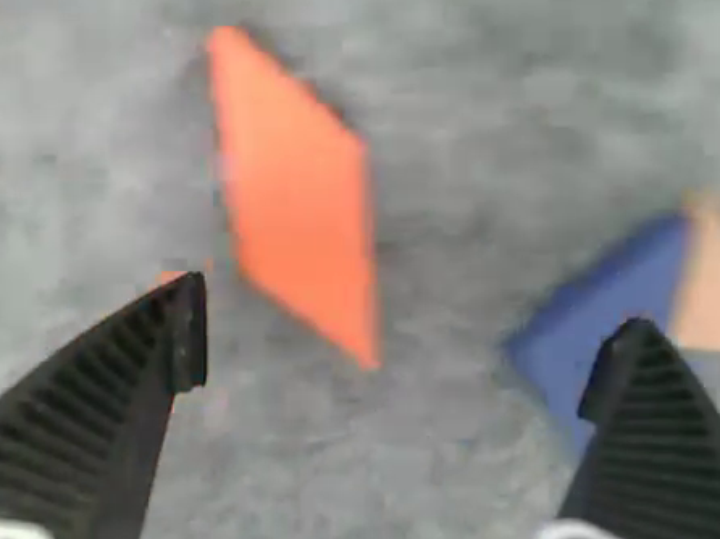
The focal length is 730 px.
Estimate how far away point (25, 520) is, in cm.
7.7
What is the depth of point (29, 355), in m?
0.151
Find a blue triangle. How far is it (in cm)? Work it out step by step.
Pixel: (635, 278)
Endpoints: (542, 398), (666, 217)
Span in pixels = √((666 − 542)² + (398 − 217)²) = 219 px
Actual span ≈ 4.9 cm
Depth = focal length × actual span / span in pixels = 730 × 4.9 / 219 = 16.3 cm
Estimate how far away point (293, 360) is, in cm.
16.1
